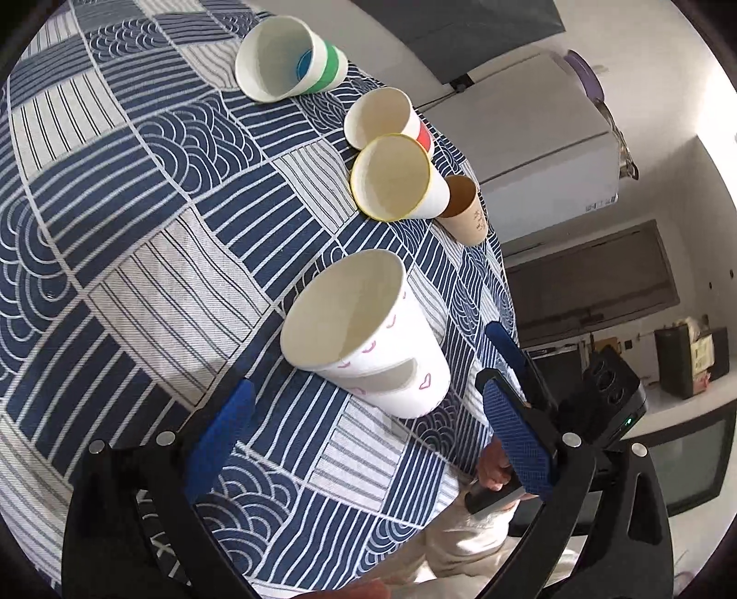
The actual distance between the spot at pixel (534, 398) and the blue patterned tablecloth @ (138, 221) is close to 32 cm.
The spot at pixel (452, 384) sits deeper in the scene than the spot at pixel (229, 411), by 19 cm.
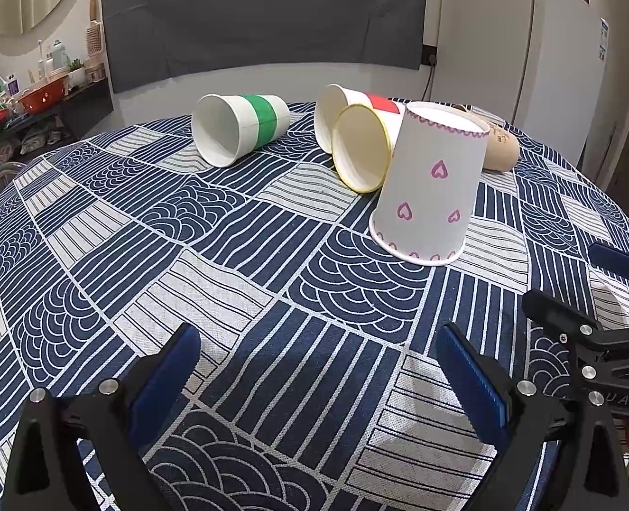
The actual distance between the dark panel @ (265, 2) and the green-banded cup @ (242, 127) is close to 81 cm.
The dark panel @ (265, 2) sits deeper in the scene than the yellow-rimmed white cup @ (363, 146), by 43 cm.
